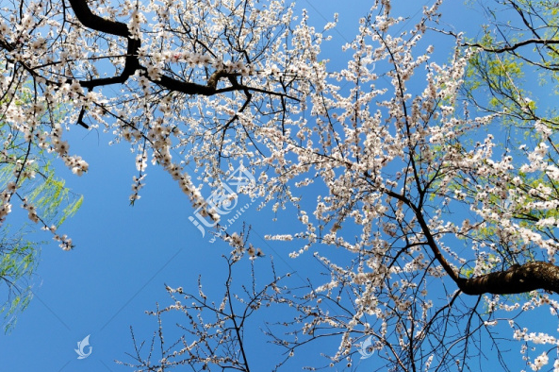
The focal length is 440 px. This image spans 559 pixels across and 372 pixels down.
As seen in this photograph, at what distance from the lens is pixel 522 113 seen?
5334 millimetres

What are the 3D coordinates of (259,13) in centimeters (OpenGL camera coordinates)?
(-29, 233, -604)

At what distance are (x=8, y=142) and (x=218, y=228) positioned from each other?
137cm

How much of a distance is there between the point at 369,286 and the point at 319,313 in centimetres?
47

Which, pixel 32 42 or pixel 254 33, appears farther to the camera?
pixel 254 33

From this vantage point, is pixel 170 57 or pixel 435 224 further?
pixel 435 224

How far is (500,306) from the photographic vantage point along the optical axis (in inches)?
153

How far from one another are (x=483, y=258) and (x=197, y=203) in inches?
114

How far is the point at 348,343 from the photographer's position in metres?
3.68

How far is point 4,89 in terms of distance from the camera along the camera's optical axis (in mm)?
2380

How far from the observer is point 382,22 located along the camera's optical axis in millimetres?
3521

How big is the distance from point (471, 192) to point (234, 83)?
255 centimetres

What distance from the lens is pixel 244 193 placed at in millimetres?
4926

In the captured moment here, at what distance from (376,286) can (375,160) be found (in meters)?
1.03

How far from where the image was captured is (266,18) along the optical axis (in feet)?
20.5

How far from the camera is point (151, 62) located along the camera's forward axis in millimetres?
2307

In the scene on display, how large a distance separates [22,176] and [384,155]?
9.37 ft

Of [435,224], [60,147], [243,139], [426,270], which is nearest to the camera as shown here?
[60,147]

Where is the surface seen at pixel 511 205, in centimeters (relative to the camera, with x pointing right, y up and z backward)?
(178, -16, -365)

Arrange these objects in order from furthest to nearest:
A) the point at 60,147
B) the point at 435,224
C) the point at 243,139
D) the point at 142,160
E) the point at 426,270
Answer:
the point at 243,139 → the point at 435,224 → the point at 426,270 → the point at 142,160 → the point at 60,147

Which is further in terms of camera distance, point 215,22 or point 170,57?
point 215,22

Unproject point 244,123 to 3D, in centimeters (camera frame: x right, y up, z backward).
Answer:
(-37, 63, -445)

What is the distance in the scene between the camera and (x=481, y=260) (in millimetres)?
3948
